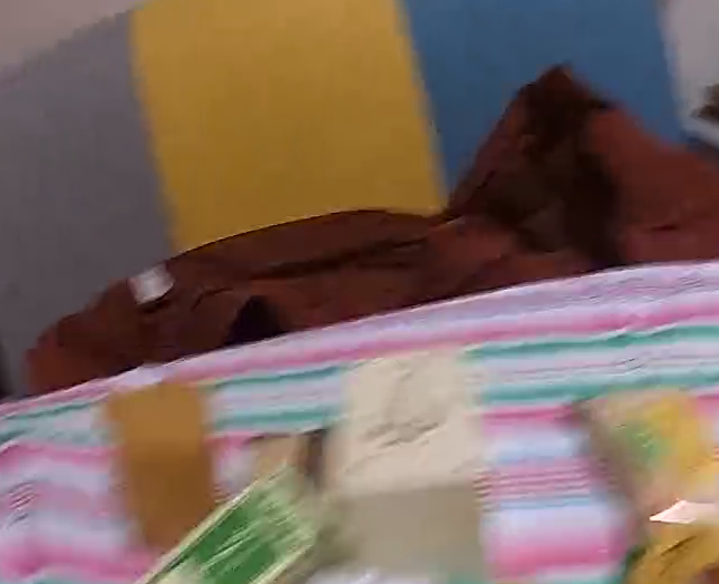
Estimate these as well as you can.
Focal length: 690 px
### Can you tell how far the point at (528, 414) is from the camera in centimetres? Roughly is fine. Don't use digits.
thirty-two centimetres

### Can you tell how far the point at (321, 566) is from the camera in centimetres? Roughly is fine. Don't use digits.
twenty centimetres

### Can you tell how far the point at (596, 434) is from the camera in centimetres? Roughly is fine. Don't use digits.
twenty-eight centimetres

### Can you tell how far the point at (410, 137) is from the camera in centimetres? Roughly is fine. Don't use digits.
ninety-four centimetres

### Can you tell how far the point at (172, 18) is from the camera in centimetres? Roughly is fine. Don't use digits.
ninety-six centimetres

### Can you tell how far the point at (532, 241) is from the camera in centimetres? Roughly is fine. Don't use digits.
eighty-three centimetres

